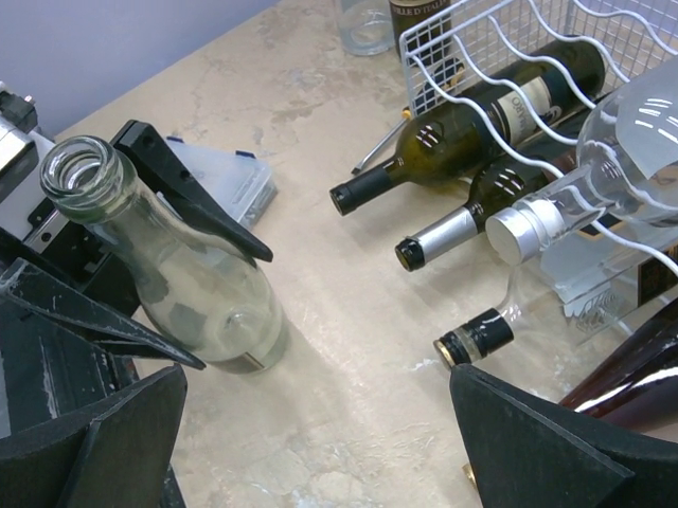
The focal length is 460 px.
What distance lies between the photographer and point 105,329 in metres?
0.27

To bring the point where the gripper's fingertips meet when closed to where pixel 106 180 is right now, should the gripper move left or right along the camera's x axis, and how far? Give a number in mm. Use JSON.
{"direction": "left", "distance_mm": 106}

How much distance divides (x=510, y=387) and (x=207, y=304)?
0.22m

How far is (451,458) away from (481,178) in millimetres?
237

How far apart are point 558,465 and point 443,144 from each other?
0.39 metres

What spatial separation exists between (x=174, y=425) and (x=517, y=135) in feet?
1.37

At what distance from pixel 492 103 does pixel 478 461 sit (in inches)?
15.28

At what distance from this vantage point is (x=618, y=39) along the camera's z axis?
510 millimetres

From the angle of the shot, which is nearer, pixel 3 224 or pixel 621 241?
pixel 3 224

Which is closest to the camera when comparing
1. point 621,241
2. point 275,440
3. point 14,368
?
point 621,241

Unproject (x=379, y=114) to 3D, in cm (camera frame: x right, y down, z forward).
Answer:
(5.1, -17.6, 58.4)

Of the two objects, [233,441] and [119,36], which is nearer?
[233,441]

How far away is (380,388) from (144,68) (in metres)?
0.69

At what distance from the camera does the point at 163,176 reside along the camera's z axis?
0.30 meters

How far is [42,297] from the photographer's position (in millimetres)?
252

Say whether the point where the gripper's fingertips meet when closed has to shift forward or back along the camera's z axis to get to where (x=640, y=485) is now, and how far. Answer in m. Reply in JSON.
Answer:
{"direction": "back", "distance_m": 0.085}

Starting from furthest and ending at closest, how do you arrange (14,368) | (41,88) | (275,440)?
(41,88)
(14,368)
(275,440)

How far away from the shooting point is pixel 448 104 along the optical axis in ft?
1.47

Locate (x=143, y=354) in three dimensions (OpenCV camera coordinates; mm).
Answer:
(-134, 68, 307)

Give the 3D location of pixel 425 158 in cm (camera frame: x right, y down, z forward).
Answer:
(8.2, -9.1, 44.3)

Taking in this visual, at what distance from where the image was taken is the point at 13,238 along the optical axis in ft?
0.85

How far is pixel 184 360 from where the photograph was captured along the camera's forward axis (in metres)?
0.29

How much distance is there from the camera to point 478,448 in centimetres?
12.1

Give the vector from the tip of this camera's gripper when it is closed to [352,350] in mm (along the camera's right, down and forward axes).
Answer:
(19, 51, 273)

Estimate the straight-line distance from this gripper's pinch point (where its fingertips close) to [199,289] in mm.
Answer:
164

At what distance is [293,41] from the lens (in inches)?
28.53

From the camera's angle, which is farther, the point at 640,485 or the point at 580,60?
the point at 580,60
